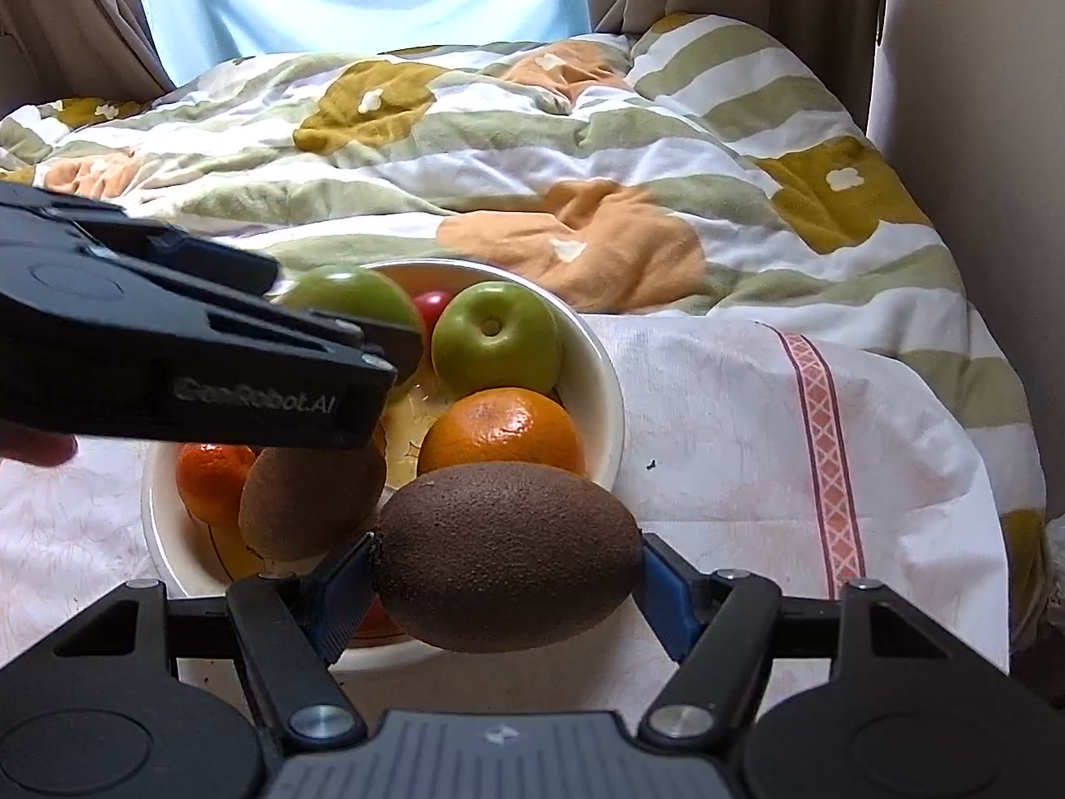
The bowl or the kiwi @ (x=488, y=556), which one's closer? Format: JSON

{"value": "kiwi"}

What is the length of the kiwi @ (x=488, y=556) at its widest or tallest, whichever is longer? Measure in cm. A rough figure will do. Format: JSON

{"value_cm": 6}

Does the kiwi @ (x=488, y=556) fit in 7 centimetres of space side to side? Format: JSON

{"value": true}

